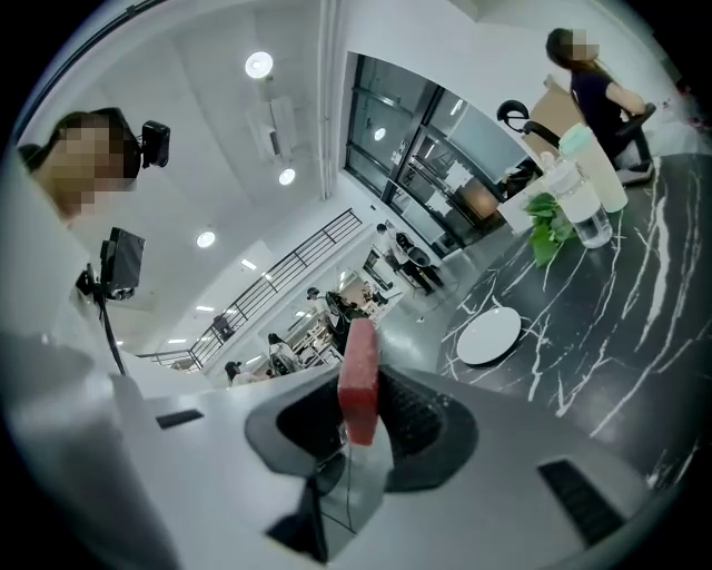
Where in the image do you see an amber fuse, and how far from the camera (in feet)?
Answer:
not in view
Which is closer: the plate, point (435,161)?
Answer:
the plate
